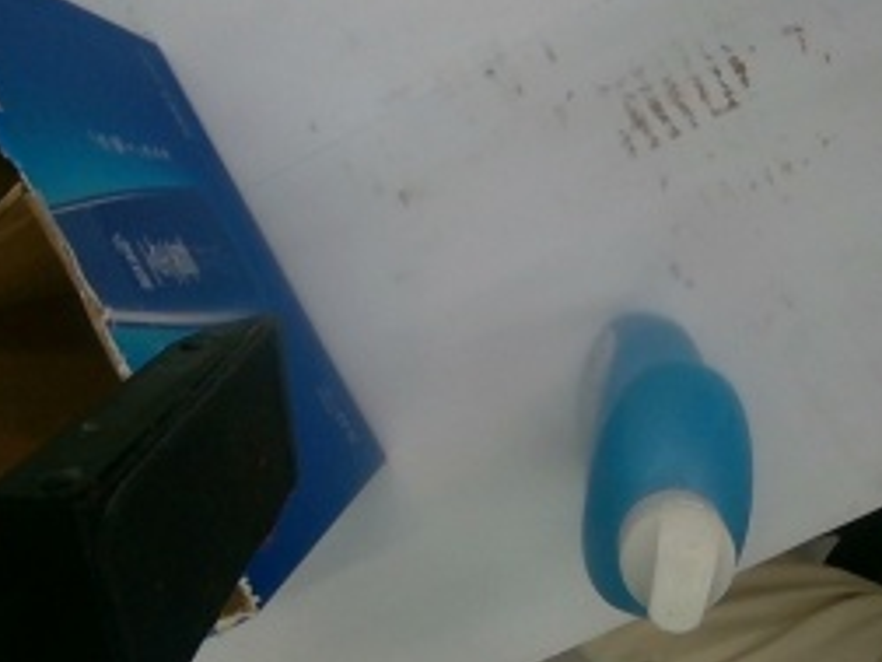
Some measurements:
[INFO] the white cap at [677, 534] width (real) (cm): 2.9
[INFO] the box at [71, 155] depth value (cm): 24.9
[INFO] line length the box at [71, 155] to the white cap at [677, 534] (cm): 22.5
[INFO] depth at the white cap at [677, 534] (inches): 7.6
